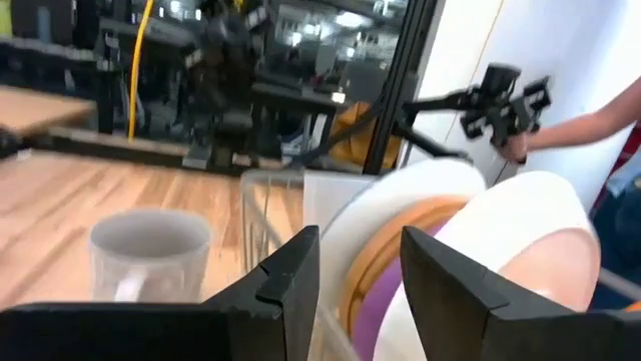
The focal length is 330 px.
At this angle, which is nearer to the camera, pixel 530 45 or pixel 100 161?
pixel 100 161

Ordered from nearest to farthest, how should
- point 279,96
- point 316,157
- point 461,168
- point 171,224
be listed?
point 461,168, point 171,224, point 316,157, point 279,96

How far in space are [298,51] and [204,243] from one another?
3.468 m

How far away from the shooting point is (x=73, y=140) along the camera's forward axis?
28.72 inches

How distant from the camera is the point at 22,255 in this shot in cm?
37.2

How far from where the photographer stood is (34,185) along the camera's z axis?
0.524 meters

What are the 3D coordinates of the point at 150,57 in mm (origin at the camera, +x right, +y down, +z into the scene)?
(-542, -396, 1011)

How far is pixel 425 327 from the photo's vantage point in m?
0.082

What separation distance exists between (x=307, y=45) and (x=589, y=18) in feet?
7.945

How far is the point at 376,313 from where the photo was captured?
0.746 feet

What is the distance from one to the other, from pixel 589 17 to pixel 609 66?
40.9cm

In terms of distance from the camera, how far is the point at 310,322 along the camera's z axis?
0.086 metres

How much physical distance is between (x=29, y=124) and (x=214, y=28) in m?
0.639

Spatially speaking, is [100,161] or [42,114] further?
[42,114]

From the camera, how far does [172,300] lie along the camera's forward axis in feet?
0.971

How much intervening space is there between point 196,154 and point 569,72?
301.2cm

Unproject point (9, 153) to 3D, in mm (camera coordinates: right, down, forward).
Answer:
(-592, -56, 605)

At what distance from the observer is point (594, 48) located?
2.494 meters

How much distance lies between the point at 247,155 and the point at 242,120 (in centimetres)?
18.6

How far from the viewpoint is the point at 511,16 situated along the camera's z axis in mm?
2632

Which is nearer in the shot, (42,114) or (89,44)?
(42,114)

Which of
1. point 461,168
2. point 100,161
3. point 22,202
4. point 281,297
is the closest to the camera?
point 281,297

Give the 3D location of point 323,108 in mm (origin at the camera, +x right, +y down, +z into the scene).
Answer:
(0, -271, 1176)
